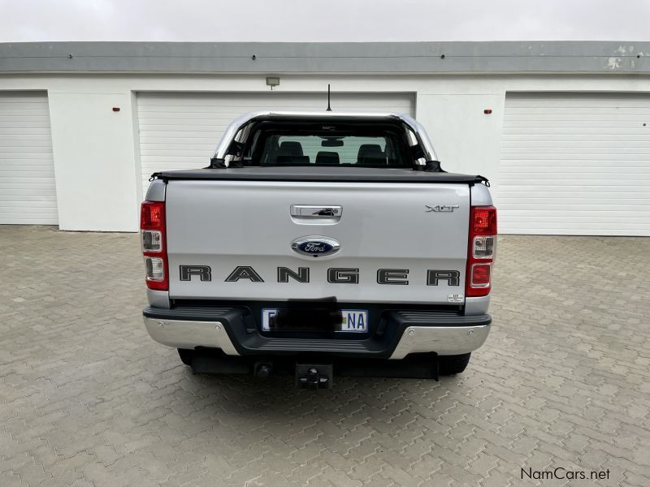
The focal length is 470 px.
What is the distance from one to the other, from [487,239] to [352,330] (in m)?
0.89

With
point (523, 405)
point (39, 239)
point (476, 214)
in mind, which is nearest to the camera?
point (476, 214)

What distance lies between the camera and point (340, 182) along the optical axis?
2.51 metres

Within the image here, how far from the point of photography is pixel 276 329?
264cm

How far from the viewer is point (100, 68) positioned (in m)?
9.57

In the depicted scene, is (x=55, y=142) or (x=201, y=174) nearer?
(x=201, y=174)

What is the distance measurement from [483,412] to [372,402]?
2.49 ft

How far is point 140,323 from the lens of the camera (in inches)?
193

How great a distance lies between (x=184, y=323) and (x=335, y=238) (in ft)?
3.02

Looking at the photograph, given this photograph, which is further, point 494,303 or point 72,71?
point 72,71

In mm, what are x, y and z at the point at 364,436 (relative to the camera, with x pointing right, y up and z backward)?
(246, -1206, -2922)

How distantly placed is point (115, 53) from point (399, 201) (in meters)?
9.18

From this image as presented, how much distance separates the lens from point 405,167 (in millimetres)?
4387

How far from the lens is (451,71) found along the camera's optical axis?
9.33m

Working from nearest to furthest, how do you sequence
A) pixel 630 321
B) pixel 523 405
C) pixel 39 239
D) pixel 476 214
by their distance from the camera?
pixel 476 214, pixel 523 405, pixel 630 321, pixel 39 239

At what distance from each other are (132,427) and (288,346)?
129cm

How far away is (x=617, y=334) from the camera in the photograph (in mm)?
4762

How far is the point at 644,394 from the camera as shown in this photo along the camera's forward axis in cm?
350

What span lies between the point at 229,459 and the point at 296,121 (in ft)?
9.56

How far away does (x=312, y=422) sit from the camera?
3068mm

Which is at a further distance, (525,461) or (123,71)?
(123,71)

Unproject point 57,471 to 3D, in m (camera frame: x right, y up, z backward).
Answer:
(-1.45, -1.23, -2.53)

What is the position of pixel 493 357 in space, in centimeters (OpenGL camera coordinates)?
(150, -101, -416)
